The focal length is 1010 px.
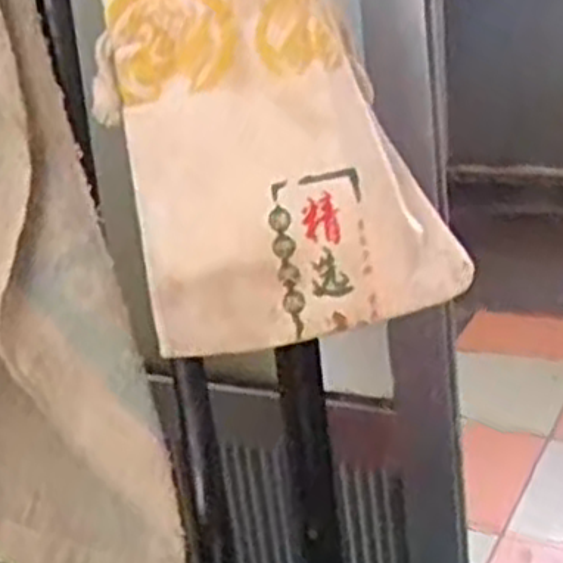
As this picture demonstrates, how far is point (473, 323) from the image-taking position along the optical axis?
218.3 cm

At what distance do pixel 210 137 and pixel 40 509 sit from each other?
22.6cm

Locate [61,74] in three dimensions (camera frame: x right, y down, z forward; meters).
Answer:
(-0.118, -0.112, 0.549)

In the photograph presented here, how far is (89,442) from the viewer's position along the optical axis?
56.6 centimetres

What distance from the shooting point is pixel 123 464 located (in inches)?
22.45

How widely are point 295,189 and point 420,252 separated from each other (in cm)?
9.6

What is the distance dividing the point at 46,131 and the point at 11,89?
0.03 m

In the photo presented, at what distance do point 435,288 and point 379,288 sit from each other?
0.04 meters

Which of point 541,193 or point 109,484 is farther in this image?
point 541,193

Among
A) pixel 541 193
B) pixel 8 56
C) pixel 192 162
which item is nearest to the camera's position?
pixel 8 56

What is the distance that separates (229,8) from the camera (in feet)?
1.75

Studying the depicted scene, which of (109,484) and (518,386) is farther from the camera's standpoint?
(518,386)

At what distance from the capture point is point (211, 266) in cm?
56.9

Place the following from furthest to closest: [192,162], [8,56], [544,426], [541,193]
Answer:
[541,193], [544,426], [192,162], [8,56]

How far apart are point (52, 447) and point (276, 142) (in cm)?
21.0

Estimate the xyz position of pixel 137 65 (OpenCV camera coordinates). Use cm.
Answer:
(-7.7, -11.6, 54.3)

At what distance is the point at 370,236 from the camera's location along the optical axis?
1.901 feet

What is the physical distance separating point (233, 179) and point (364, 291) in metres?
0.10

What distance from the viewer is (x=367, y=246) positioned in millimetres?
579

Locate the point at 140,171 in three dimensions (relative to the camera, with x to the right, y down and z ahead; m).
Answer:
(-0.077, -0.061, 0.561)

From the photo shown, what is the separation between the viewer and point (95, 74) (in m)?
0.54

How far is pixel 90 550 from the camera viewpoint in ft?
1.94
